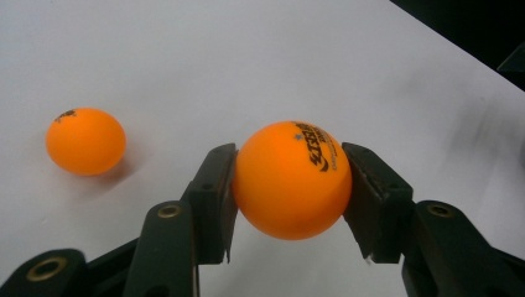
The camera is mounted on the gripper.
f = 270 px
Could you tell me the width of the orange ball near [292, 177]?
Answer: approximately 3.3 cm
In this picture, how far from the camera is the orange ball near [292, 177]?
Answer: approximately 6.6 cm
